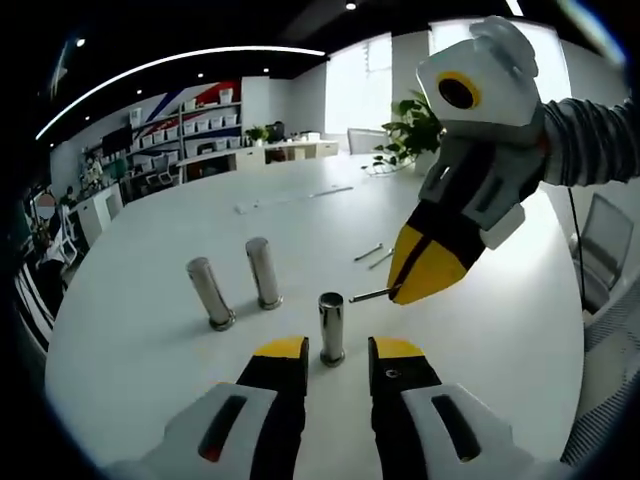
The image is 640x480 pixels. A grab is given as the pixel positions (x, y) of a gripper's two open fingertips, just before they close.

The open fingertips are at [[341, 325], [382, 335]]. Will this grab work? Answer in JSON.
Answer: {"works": false, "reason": "finger_hits_object"}

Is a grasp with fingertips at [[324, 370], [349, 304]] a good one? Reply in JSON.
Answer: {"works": true}

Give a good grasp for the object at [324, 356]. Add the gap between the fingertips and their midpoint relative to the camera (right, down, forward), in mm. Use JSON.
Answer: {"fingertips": [[305, 307], [365, 360]], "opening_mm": 59, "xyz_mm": [-1, 57, 128]}

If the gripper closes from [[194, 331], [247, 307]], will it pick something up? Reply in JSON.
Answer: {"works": false, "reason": "misses"}

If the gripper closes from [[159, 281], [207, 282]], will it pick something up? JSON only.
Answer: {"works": false, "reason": "finger_hits_object"}

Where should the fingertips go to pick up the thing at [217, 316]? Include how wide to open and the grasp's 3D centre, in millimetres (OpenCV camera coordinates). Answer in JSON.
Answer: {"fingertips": [[188, 304], [231, 284]], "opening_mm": 42, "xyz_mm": [-101, 41, 150]}

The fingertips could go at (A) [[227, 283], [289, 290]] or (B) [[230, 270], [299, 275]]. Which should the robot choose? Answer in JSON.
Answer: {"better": "B", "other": "slips"}

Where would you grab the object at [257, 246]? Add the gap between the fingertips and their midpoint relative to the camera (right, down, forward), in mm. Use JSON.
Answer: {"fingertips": [[240, 278], [285, 268]], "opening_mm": 41, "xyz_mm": [-61, 26, 176]}

